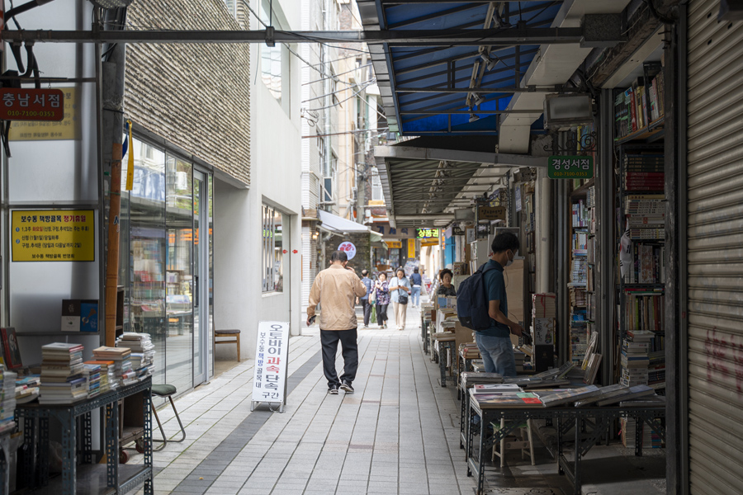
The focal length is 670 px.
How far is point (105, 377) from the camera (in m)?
4.543
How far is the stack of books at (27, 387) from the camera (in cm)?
409.0
